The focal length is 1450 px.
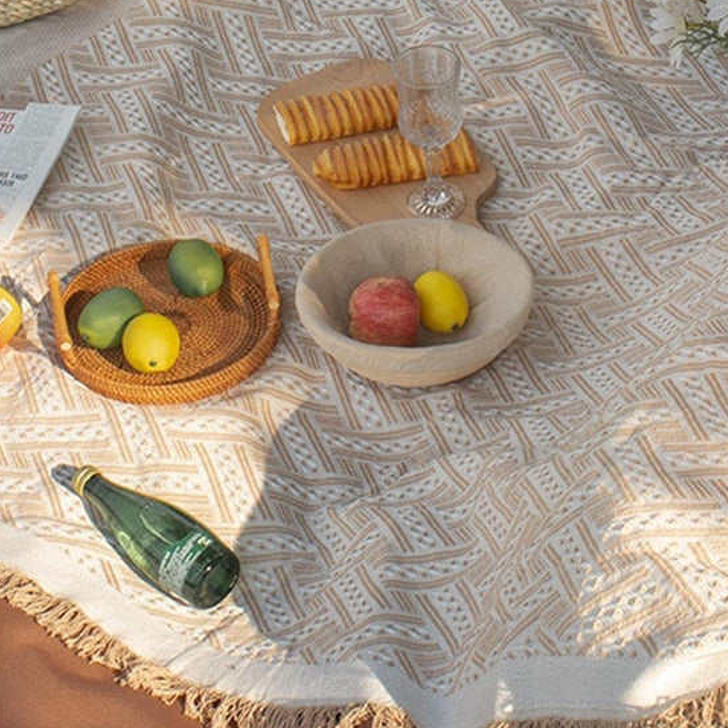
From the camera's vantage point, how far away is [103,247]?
2414 millimetres

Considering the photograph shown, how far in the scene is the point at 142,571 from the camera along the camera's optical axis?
6.39 ft

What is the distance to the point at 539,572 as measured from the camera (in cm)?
181

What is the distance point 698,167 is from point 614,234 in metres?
0.23

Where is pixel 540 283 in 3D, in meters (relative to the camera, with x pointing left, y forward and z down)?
(-0.29, 2.32, -0.13)

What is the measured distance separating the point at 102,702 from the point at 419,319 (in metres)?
0.69

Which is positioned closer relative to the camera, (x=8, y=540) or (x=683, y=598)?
(x=683, y=598)

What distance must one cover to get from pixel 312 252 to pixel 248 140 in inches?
11.3

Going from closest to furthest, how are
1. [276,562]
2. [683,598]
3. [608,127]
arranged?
[683,598] < [276,562] < [608,127]

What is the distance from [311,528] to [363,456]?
142 mm

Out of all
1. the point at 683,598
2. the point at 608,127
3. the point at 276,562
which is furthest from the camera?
the point at 608,127

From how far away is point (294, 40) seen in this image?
2.75 metres

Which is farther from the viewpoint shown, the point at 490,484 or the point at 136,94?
the point at 136,94

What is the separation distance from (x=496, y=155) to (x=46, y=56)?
86 cm

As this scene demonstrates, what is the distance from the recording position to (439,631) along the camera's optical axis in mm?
1860

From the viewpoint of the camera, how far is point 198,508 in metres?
2.03

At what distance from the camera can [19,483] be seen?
2.07 metres

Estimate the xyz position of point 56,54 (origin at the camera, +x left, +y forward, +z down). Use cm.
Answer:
(57, 270, -58)

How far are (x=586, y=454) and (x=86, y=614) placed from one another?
27.1 inches

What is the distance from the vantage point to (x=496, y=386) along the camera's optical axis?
2.16 m

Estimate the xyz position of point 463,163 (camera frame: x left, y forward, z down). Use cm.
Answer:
(-17, 244, -34)

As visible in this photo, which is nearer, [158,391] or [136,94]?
[158,391]

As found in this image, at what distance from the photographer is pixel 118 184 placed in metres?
2.49
